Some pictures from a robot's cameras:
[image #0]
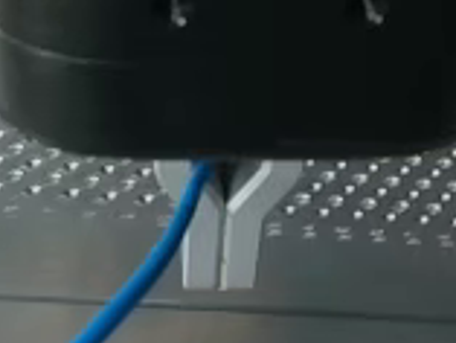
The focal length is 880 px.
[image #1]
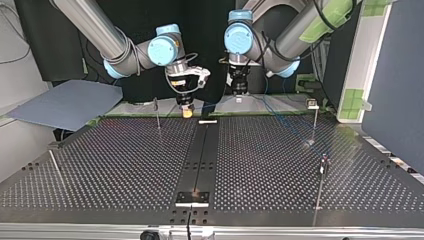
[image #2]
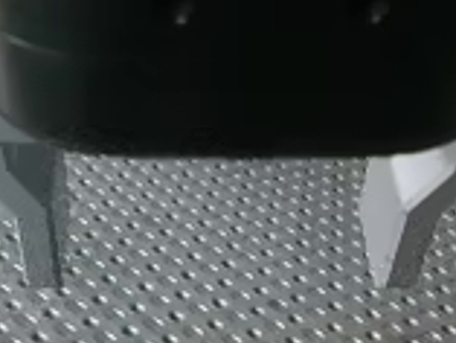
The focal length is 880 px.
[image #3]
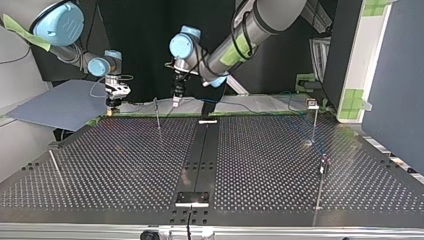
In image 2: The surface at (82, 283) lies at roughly 45.7 cm from the camera.
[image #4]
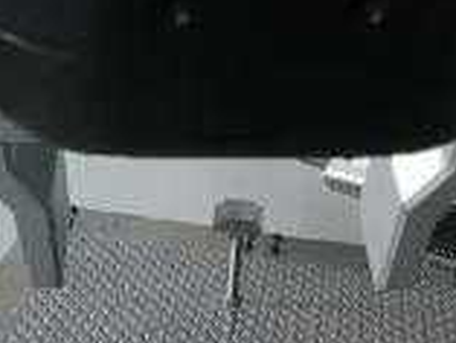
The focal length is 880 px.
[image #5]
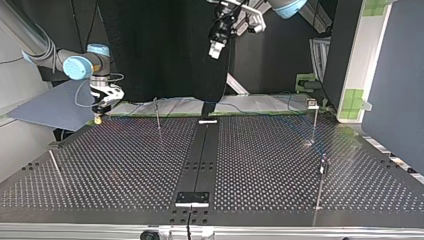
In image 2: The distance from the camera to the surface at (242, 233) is 52.8 cm.
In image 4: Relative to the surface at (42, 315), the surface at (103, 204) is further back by 69.5 cm.
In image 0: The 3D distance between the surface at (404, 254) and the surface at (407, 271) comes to 1.3 cm.
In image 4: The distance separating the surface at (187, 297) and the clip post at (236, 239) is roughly 9.1 cm.
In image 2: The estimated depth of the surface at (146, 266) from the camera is 48.1 cm.
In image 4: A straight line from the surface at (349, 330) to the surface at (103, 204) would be 75.8 cm long.
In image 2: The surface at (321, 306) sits 47.3 cm from the camera.
